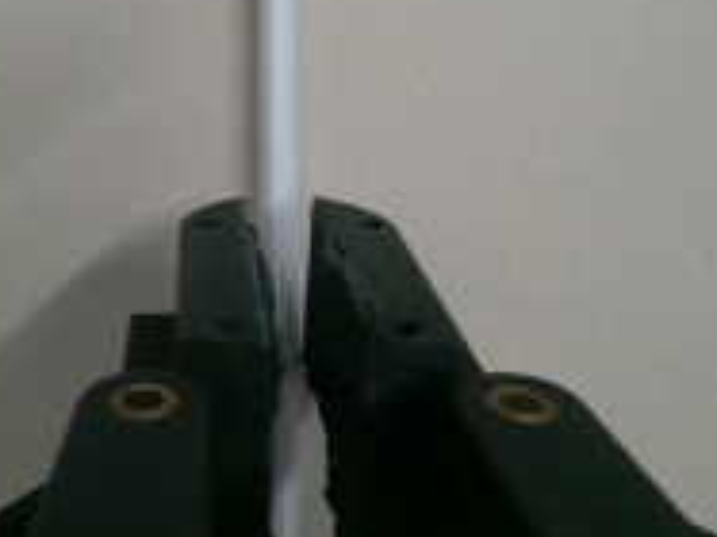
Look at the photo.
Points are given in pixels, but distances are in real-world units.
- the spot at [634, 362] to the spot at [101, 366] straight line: 8.1 centimetres
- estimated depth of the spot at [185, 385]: 7.1 centimetres
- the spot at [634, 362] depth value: 13.7 centimetres
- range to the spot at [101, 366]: 10.9 centimetres
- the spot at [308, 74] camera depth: 13.3 centimetres
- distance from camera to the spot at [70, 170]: 11.5 centimetres
